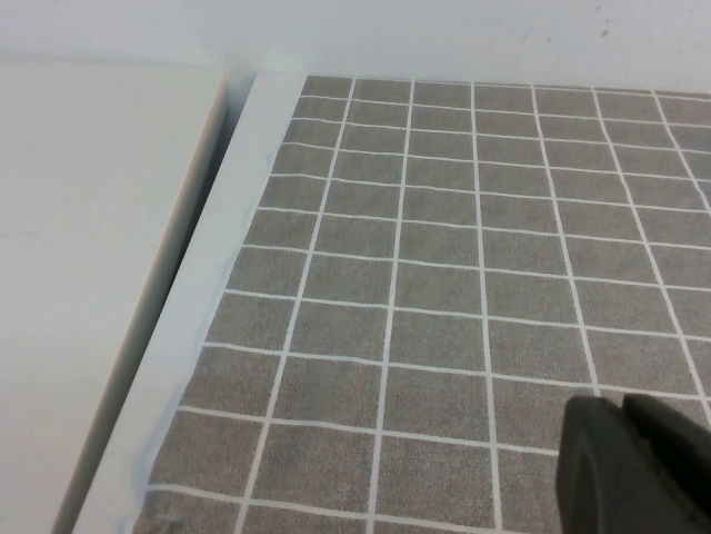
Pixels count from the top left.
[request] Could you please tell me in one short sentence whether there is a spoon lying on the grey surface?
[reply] No, there is no spoon on the grey surface.
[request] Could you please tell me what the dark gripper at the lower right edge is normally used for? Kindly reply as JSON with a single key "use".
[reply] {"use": "grasping and holding objects"}
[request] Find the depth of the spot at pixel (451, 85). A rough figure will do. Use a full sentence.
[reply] The spot at pixel (451, 85) lies at roughly 580 mm from the camera.
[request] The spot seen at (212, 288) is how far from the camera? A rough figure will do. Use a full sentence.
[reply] Along the camera's viewing axis, the spot seen at (212, 288) is 369 mm out.
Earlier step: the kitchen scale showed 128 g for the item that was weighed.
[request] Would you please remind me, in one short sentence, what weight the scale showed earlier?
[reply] The scale showed 128 g.
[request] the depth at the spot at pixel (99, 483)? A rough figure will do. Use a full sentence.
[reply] As far as I can tell, the spot at pixel (99, 483) is 277 mm from the camera.
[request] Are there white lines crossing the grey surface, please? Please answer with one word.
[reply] Yes
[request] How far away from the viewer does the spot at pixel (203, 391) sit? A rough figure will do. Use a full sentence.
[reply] The photo places the spot at pixel (203, 391) at a depth of 313 mm.
